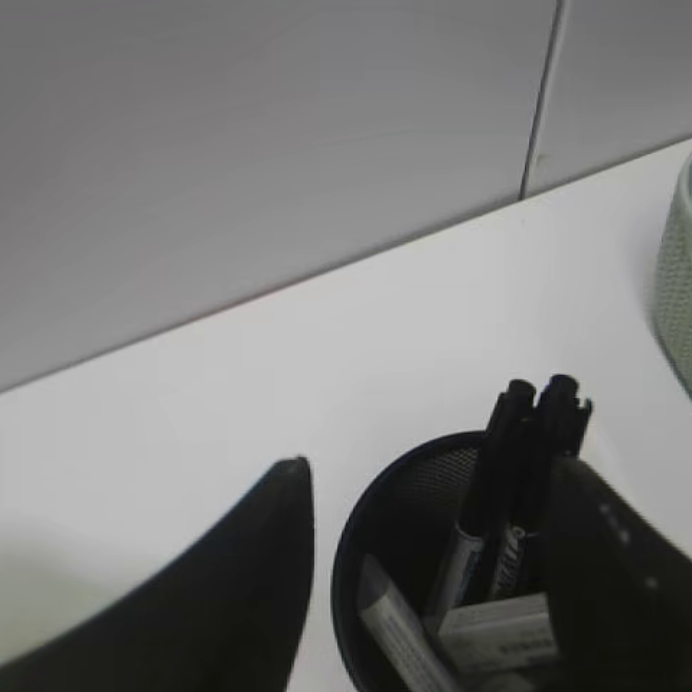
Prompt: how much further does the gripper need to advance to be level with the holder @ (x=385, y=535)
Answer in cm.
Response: Roughly 6.2 centimetres.

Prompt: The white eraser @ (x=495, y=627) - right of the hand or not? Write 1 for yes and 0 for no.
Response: 1

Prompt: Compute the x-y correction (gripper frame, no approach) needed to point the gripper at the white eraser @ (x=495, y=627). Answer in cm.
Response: Right: 1.9 centimetres / down: 6.9 centimetres.

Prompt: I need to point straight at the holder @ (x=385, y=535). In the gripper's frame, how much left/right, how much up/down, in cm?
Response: Left: 1.1 centimetres / down: 5.0 centimetres.

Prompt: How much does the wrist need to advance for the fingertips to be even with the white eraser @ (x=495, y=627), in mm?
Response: Roughly 49 millimetres.

